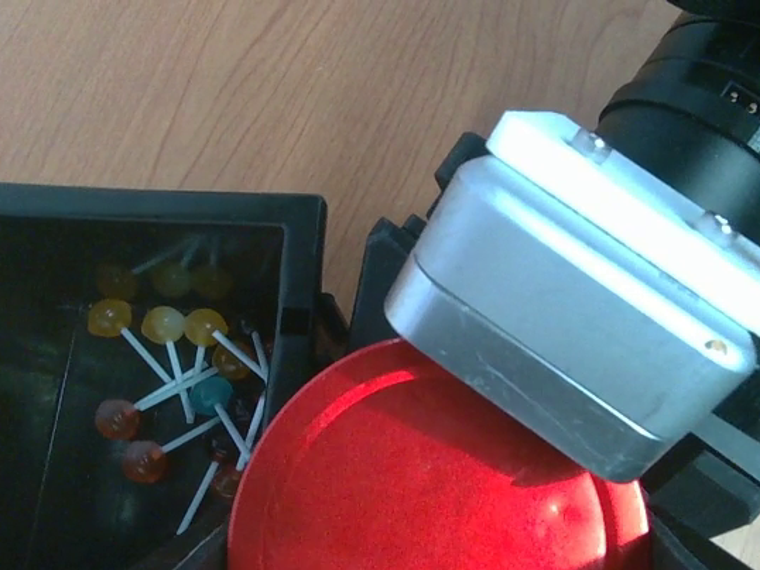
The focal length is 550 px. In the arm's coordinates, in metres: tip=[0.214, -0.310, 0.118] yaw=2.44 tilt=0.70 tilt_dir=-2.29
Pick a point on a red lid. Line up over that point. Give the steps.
Red lid: pixel (411, 536)
Spot straight below the gripper: (441, 540)
Offset right in the picture ≈ -0.004 m
Offset up in the picture ≈ 0.002 m
Picture right, in the arm's axes = (cos(yaw), sin(yaw)) = (cos(2.44), sin(2.44)) = (-0.764, 0.645)
Picture up, in the arm's axes = (-sin(yaw), cos(yaw)) = (-0.645, -0.764)
Move = offset right * picture right + offset up * picture up = -0.004 * (-0.764, 0.645) + 0.002 * (-0.645, -0.764) = (0.002, -0.004) m
Goal = tip + move = (0.214, -0.310) + (0.002, -0.004) = (0.216, -0.314) m
Length of the move = sqrt(0.002^2 + (-0.004)^2) = 0.004 m
Lined up before moving (within 0.02 m)? 0.004 < 0.02, so yes
